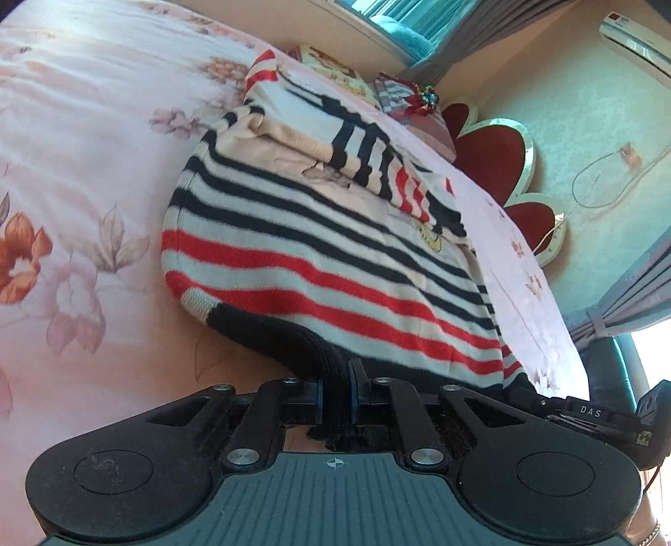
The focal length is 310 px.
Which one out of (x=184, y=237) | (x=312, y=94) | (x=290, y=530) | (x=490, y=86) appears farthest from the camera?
(x=490, y=86)

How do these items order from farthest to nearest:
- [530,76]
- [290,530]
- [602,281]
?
[530,76] → [602,281] → [290,530]

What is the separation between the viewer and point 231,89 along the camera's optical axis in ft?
1.046

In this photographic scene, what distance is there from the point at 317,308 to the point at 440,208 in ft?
1.155

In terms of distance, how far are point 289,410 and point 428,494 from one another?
0.187 feet

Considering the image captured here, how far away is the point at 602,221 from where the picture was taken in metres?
1.037

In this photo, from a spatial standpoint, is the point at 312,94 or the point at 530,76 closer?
the point at 312,94

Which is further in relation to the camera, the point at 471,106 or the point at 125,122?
the point at 471,106

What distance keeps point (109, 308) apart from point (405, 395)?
14.7 centimetres

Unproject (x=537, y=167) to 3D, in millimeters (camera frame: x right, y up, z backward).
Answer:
(1096, 689, -1373)

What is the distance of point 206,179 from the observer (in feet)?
0.692

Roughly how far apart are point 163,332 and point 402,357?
18.3 cm

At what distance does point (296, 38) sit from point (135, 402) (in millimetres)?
2027

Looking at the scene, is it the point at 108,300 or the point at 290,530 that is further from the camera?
the point at 108,300

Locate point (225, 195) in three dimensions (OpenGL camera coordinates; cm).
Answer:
(-8.5, 7.3, -21.8)

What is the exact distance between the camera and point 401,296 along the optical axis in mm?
293

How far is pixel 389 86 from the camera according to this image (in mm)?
1513

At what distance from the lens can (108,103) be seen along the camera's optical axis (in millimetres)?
186

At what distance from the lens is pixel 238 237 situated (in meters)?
0.206

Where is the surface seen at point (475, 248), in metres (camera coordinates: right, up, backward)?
(0.257, 0.084, -0.544)

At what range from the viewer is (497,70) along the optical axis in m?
1.633

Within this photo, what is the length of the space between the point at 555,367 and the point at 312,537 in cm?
70.6

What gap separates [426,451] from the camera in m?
0.063
